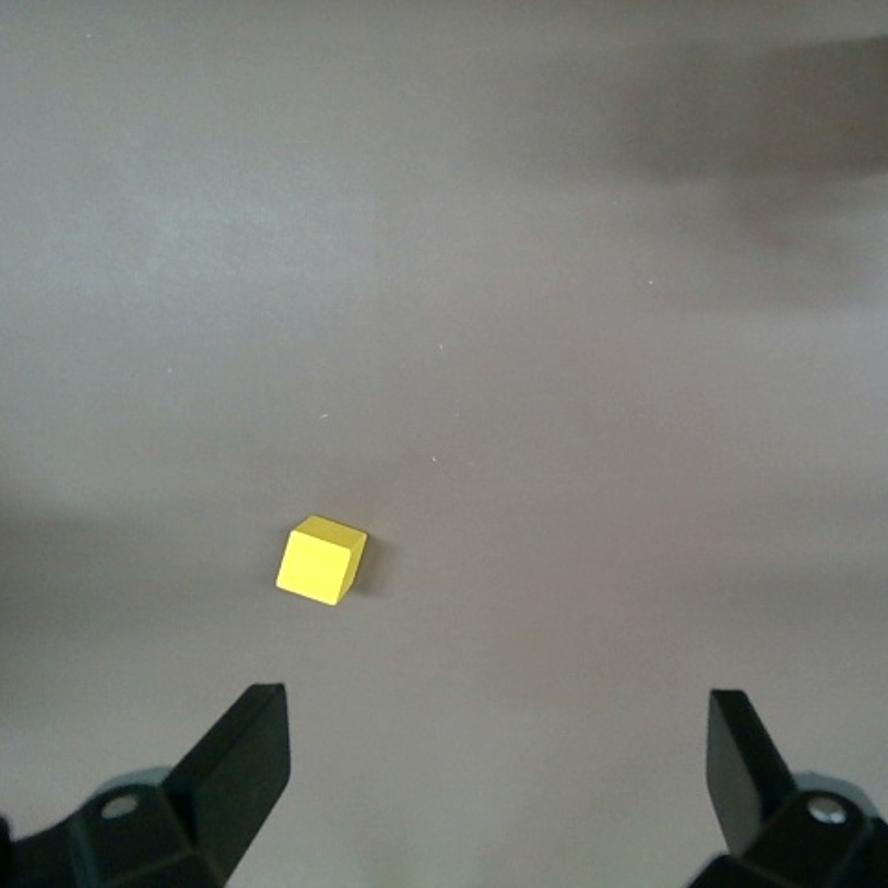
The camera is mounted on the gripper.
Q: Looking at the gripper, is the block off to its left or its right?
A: left
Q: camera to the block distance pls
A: about 55.4 cm
